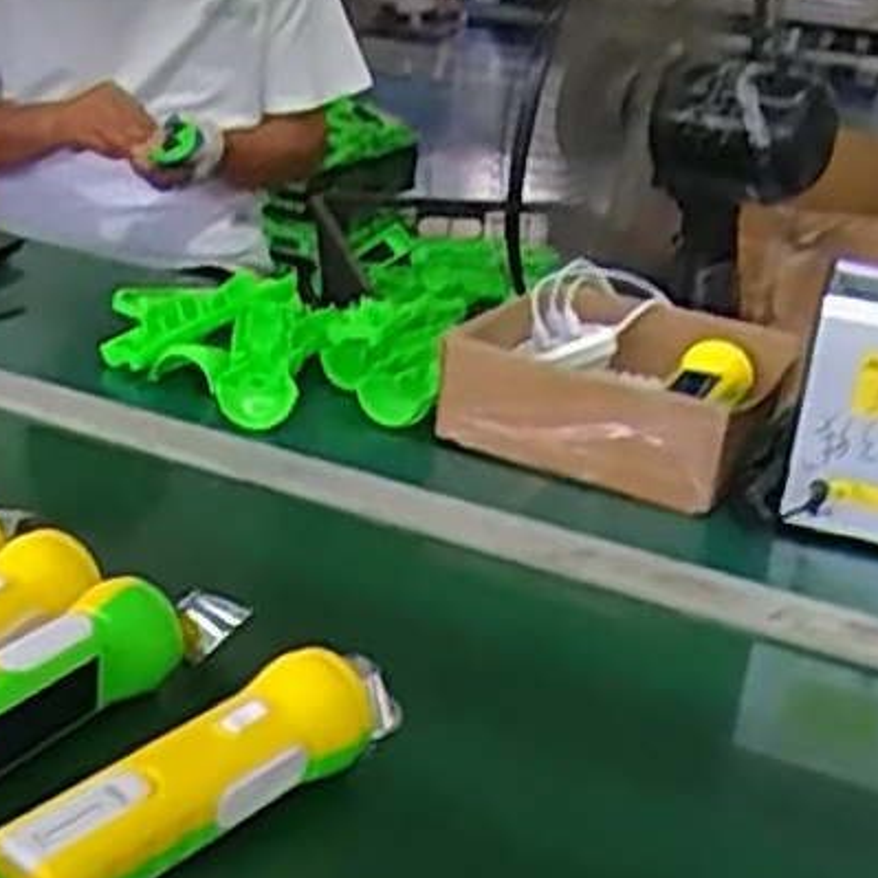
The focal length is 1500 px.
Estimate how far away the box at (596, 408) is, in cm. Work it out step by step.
Endpoints: (444, 338), (769, 411)
True span ≈ 23.0 cm
Span in pixels = √((769 - 444)² + (411 - 338)²) = 333 px
Depth = focal length × true span / span in pixels = 1500 × 23.0 / 333 = 103.6 cm
